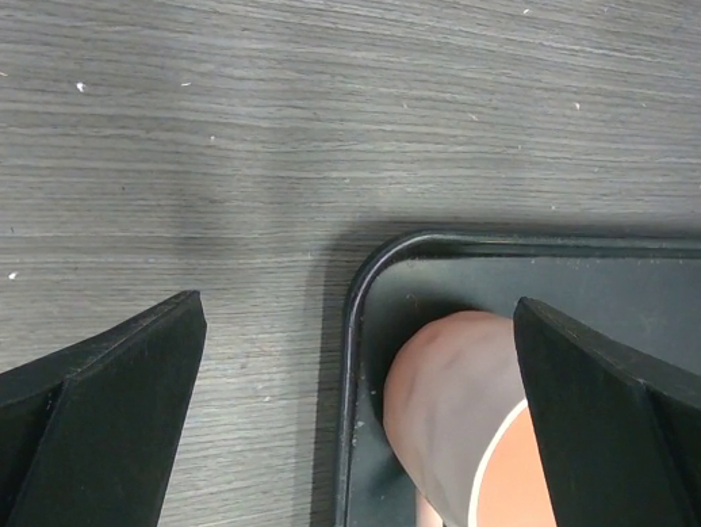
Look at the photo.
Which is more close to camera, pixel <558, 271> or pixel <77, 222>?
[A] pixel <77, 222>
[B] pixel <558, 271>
[A] pixel <77, 222>
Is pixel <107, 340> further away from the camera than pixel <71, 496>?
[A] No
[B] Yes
[B] Yes
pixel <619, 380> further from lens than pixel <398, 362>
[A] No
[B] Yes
[A] No
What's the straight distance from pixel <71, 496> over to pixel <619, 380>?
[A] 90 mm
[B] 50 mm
[A] 90 mm
